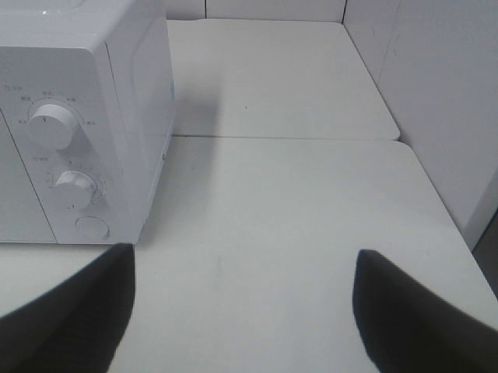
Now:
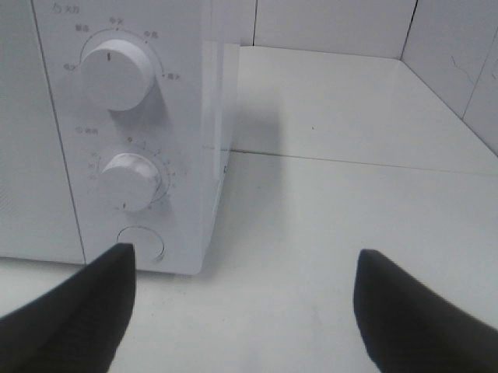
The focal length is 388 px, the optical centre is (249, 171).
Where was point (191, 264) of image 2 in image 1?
[130, 237]
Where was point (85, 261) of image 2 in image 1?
[57, 241]
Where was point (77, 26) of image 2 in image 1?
[22, 97]
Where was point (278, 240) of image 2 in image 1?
[203, 211]
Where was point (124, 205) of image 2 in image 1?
[73, 206]
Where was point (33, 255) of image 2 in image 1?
[18, 238]
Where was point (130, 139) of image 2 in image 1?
[70, 162]
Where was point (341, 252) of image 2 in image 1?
[248, 217]
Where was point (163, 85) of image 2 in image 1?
[86, 128]
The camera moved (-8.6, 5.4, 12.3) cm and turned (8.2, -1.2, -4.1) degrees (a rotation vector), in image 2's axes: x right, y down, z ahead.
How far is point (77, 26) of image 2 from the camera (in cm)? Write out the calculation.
Same point in image 1: (22, 97)
Lens distortion: small
Corrected for the turn = (22, 97) rotated by (-8.2, 1.2, 4.1) degrees = (41, 139)
Parallax in y = 139 − 26 = 113 px
Pixels from centre = 139 − 171 = -32 px
Depth = (focal length × move down − pixels from centre × move ahead) / parallax = (388 × 5.4 − (-32) × 12.3) / 113 = (2095.2 − (-393.6)) / 113 = 2488.8 / 113 = 22.0 cm
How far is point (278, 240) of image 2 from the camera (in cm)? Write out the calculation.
Same point in image 1: (203, 211)
Lens distortion: small
Corrected for the turn = (203, 211) rotated by (-8.2, 1.2, 4.1) degrees = (205, 265)
Parallax in x = 205 − 278 = -73 px
Pixels from centre = 205 − 249 = -44 px
Depth = (focal length × move right − pixels from centre × move ahead) / parallax = (388 × (-8.6) − (-44) × 12.3) / (-73) = (-3336.8 − (-541.2)) / (-73) = -2795.6 / (-73) = 38.3 cm
